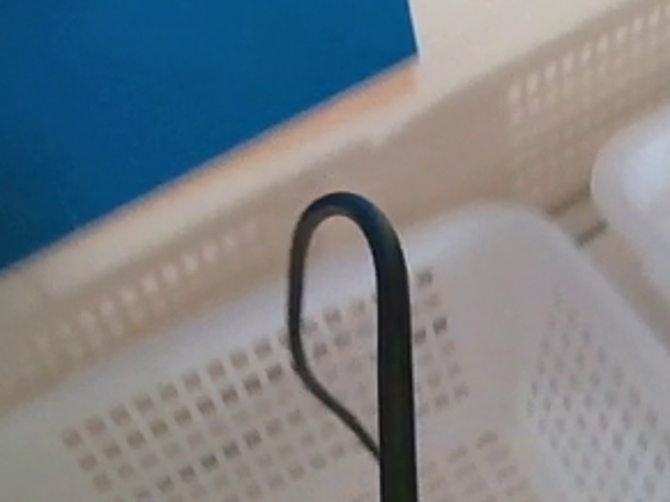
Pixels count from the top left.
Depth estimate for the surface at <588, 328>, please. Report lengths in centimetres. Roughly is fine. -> 33cm
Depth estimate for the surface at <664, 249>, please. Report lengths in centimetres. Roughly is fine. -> 34cm
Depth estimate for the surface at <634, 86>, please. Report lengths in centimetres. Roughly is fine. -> 49cm
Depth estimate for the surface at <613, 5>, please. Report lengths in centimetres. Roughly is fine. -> 45cm
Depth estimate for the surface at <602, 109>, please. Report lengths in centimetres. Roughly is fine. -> 49cm
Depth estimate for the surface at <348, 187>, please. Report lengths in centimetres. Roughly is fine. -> 44cm
